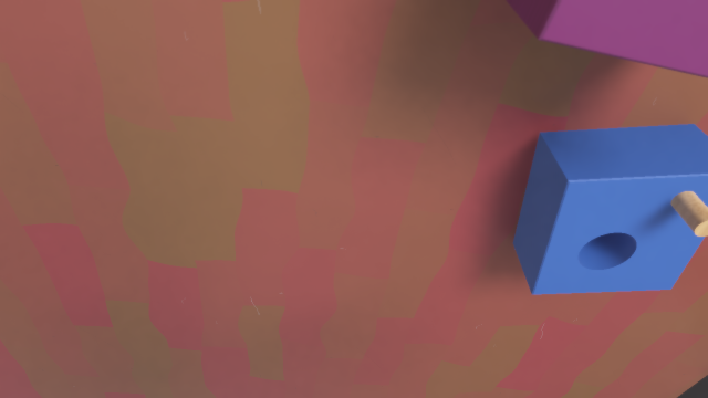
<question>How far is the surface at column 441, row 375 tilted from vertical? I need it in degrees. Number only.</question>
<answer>90</answer>
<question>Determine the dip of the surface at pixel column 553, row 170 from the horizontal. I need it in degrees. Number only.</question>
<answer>90</answer>
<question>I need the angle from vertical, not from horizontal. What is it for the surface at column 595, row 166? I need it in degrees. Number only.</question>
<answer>0</answer>
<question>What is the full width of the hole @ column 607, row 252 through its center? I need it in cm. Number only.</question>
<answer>2.2</answer>
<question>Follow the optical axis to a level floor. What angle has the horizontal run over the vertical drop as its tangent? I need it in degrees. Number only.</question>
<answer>41</answer>
